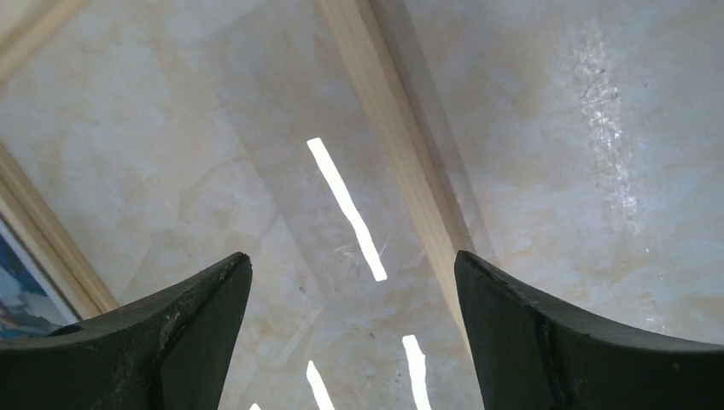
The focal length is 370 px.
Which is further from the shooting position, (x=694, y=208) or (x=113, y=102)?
(x=113, y=102)

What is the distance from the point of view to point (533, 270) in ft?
0.644

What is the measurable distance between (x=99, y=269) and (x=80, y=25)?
7.97 inches

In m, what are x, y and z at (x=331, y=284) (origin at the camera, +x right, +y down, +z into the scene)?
(-0.020, 0.051, 0.245)

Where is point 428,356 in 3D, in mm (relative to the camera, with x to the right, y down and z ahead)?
(44, 99, 244)

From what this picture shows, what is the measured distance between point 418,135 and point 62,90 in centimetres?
24.7

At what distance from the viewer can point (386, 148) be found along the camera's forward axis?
194 millimetres

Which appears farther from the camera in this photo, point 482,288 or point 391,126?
point 391,126

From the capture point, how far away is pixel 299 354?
0.932 feet

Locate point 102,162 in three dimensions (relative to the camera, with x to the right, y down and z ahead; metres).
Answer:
(-0.189, -0.033, 0.266)

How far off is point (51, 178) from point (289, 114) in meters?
0.228

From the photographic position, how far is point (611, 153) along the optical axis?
162 millimetres

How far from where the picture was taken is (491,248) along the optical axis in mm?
199

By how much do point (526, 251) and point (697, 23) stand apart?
0.115 metres

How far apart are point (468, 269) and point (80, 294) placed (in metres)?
0.372

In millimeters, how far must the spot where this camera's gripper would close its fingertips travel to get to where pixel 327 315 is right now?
123

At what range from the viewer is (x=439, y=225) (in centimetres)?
20.3

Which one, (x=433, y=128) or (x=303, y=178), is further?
(x=303, y=178)

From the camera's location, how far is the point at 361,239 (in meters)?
0.223

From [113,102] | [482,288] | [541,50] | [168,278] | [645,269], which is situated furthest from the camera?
[168,278]

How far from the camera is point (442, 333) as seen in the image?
232 millimetres

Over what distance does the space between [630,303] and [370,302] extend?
0.143 m

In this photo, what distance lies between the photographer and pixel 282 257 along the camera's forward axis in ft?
0.817

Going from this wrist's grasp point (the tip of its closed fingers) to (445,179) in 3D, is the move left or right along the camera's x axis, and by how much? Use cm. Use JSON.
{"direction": "right", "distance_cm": 4.7}

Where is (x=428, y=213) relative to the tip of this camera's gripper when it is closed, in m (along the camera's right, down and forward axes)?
(0.040, -0.017, 0.053)

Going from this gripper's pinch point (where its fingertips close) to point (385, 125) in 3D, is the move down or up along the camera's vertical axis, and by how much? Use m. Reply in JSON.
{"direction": "up", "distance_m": 0.063}

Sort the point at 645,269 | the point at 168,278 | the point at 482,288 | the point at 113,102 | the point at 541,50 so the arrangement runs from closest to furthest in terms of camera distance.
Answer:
the point at 482,288
the point at 541,50
the point at 645,269
the point at 113,102
the point at 168,278
